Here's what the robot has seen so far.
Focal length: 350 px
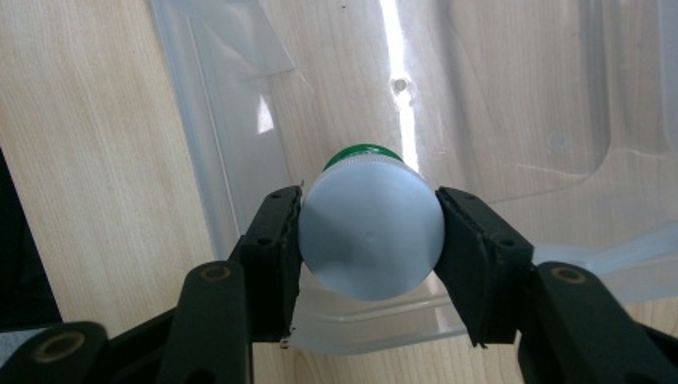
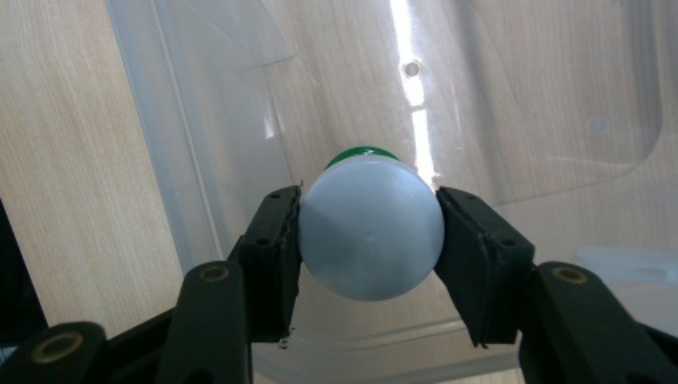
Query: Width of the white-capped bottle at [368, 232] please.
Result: 3.8 cm
